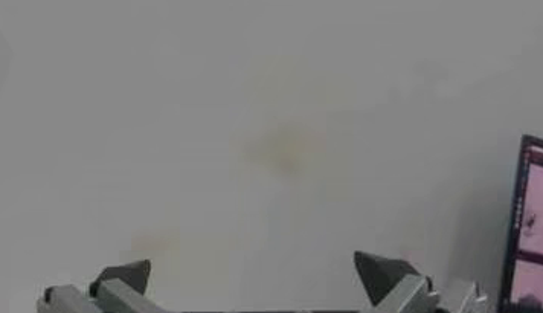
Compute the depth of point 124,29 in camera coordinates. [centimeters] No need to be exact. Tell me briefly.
Around 66 cm.

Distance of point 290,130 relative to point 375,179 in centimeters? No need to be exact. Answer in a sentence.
It's about 14 cm.

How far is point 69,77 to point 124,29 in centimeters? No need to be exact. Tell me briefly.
10 cm or so.

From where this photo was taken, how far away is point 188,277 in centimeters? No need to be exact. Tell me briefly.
About 68 cm.

